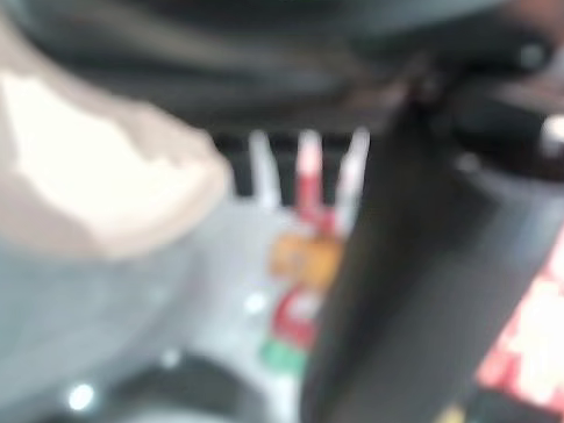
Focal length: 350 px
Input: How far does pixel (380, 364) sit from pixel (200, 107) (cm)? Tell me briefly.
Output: Pixel (200, 107) and pixel (380, 364) are 5.7 cm apart.
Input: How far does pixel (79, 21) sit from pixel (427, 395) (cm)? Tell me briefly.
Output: Pixel (427, 395) and pixel (79, 21) are 8.1 cm apart.
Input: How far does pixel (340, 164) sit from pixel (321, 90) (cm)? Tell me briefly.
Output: Pixel (321, 90) and pixel (340, 164) are 9.9 cm apart.
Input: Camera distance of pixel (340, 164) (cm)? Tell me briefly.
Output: The camera is separated from pixel (340, 164) by 15.3 cm.
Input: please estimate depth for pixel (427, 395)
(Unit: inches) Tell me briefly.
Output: The estimated depth of pixel (427, 395) from the camera is 2.5 in.
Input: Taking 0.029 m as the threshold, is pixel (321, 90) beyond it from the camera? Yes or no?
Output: yes
